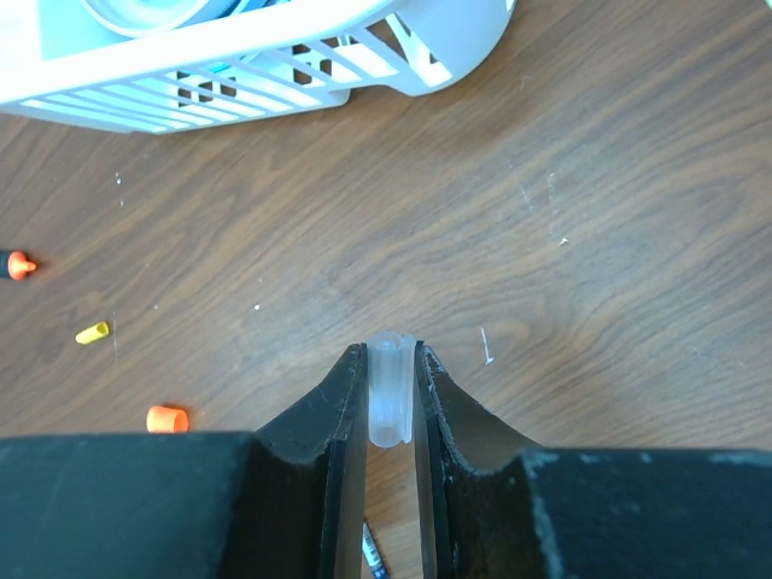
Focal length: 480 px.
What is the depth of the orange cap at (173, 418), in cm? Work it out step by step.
Real size ≈ 3.7 cm
Edge pixels: (146, 418), (189, 418)
Apparent size = 189 − 146 = 43 px
Depth = focal length × real size ÷ apparent size = 480 × 3.7 ÷ 43 = 41.3 cm
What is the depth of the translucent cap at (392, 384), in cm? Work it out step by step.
Real size ≈ 3.9 cm
Edge pixels: (392, 332), (392, 446)
Apparent size = 446 − 332 = 114 px
Depth = focal length × real size ÷ apparent size = 480 × 3.9 ÷ 114 = 16.4 cm
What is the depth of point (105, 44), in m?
0.342
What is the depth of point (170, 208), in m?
0.398
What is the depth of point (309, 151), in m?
0.349
